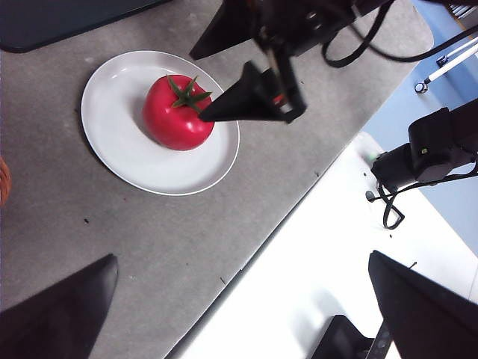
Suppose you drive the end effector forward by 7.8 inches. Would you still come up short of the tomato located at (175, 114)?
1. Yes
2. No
1
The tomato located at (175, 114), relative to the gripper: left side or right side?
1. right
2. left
2
